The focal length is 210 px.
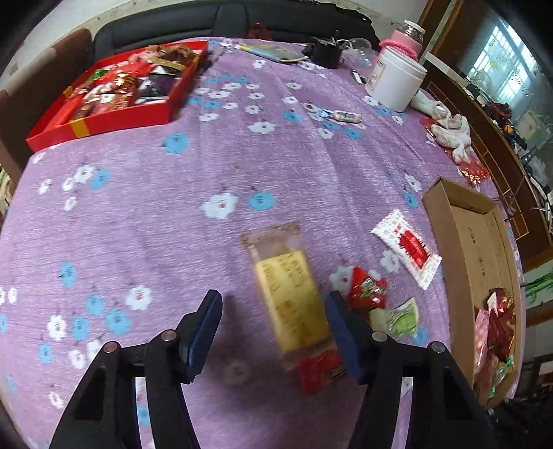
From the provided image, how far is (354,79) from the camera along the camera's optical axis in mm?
305

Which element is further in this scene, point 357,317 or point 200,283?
point 200,283

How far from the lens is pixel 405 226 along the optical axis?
0.166 metres

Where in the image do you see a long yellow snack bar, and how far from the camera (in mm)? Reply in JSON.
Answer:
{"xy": [289, 293], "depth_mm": 133}

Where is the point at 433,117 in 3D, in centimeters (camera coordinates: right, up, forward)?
(33.3, 25.0, 29.3)

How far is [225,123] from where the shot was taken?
195mm

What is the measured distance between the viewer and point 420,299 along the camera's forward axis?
15.5cm

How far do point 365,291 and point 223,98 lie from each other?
0.258 metres

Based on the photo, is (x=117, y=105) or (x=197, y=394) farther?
(x=117, y=105)

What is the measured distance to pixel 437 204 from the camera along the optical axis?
178 mm

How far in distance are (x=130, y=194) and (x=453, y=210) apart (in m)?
0.371

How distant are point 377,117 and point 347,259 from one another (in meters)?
0.232

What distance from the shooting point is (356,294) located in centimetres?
14.1

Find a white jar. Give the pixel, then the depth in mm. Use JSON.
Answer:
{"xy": [398, 80], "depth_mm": 226}

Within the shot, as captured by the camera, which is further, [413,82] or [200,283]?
[413,82]

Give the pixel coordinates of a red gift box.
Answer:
(100, 128)

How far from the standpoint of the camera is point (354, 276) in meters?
0.147

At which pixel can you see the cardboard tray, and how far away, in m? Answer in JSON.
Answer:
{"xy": [436, 215], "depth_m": 0.181}

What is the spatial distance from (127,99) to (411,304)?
1.205ft

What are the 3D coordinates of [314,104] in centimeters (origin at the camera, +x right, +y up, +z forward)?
(5.3, 17.5, 23.4)

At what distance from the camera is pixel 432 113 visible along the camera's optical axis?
0.286 meters
